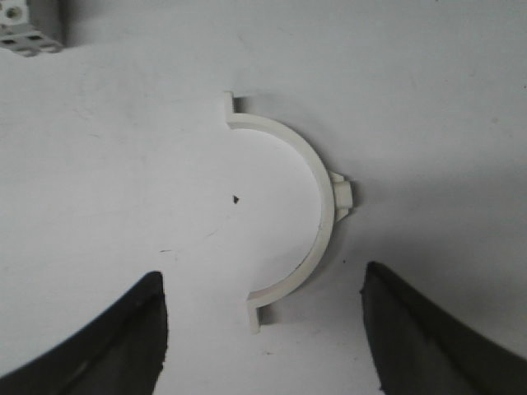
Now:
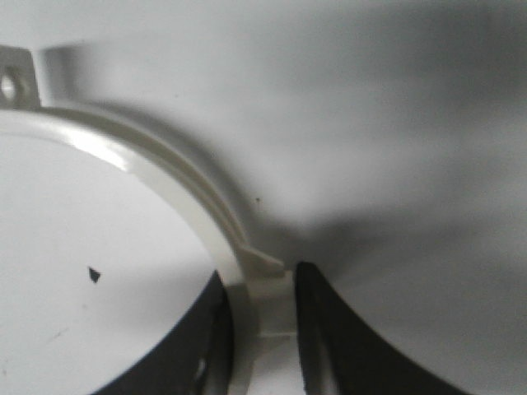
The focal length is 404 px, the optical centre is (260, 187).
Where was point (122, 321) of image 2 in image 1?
[251, 229]
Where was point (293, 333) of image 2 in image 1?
on the gripper
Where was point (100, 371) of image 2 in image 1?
[236, 259]
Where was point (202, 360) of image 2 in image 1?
on the gripper
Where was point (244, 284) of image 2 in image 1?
on the gripper
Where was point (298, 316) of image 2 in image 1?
on the gripper
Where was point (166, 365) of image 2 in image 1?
on the gripper
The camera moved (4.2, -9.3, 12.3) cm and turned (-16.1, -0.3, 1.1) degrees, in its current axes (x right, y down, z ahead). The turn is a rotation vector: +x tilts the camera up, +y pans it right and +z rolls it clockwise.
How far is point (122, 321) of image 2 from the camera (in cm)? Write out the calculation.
Same point in image 1: (251, 229)
Lens distortion: small
Without the rotation = (251, 229) rotated by (16.1, 0.3, -1.1) degrees = (253, 115)
Disparity in y = 115 - 321 = -206 px
Pixels from centre = 115 - 187 = -72 px
Depth = (focal length × move down - pixels from centre × move ahead) / disparity = (404 × (-9.3) - (-72) × 12.3) / (-206) = (-3757.2 - (-885.6)) / (-206) = -2871.6 / (-206) = 13.9 cm
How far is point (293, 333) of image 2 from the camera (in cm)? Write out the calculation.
Same point in image 1: it moves with the camera, so can't triangulate
Depth ≈ 7.9 cm
